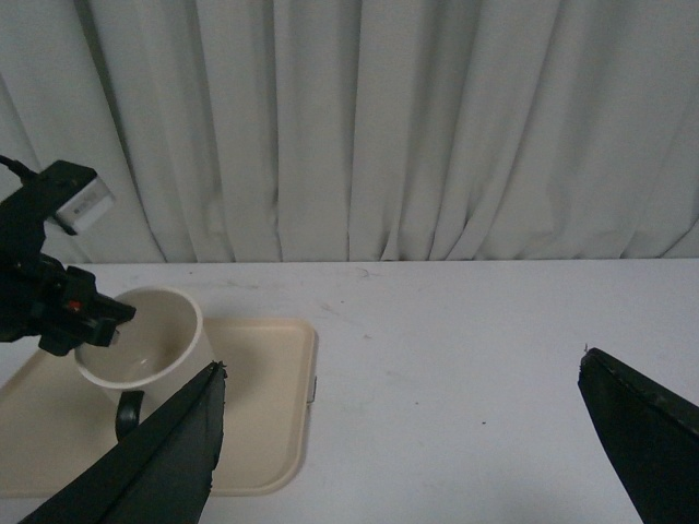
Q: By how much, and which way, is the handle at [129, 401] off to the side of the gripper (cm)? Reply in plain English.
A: The sideways correction needed to align the end effector with the handle at [129, 401] is 17.5cm to the left.
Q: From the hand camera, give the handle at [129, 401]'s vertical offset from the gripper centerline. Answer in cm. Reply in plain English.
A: In the end effector frame, the vertical misalignment between the approach axis and the handle at [129, 401] is 18.2cm down.
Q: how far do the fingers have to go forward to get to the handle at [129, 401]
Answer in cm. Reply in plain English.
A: The gripper's remaining advance to be level with the handle at [129, 401] is 15.6cm.
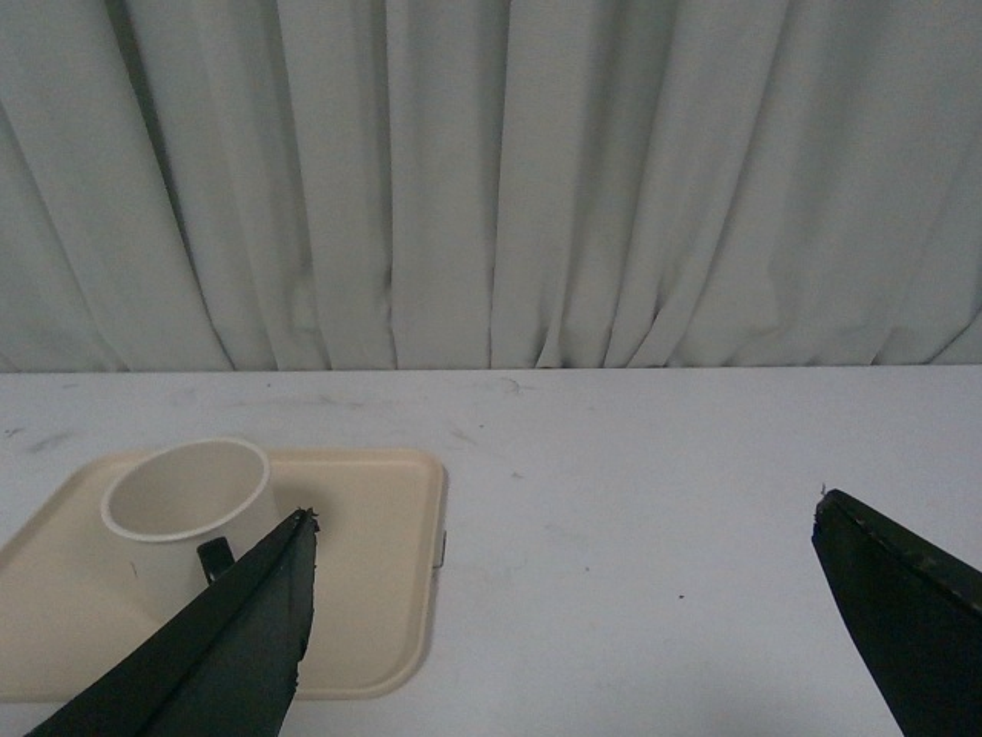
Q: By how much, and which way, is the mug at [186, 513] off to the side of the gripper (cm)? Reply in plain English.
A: The sideways correction needed to align the end effector with the mug at [186, 513] is 22.5cm to the left.
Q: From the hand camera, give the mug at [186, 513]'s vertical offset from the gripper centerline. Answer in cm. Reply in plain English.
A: In the end effector frame, the vertical misalignment between the approach axis and the mug at [186, 513] is 23.0cm down.
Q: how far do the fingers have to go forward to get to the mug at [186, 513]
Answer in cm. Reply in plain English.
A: The gripper's remaining advance to be level with the mug at [186, 513] is 24.7cm.
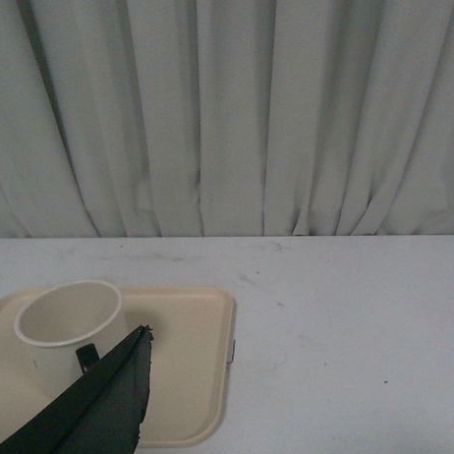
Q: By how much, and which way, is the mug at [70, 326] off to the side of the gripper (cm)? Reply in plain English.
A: The sideways correction needed to align the end effector with the mug at [70, 326] is 22.4cm to the left.
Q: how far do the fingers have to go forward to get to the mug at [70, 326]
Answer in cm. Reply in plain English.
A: The gripper's remaining advance to be level with the mug at [70, 326] is 24.9cm.
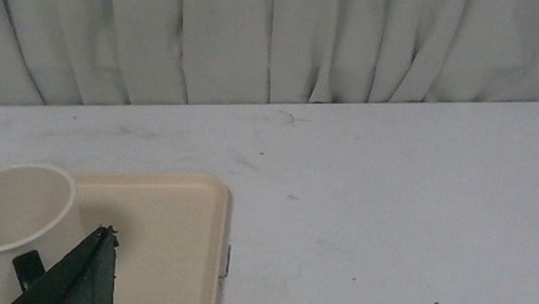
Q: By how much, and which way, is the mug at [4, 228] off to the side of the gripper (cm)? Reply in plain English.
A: The sideways correction needed to align the end effector with the mug at [4, 228] is 22.4cm to the left.
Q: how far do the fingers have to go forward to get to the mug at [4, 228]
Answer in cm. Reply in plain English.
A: The gripper's remaining advance to be level with the mug at [4, 228] is 24.9cm.
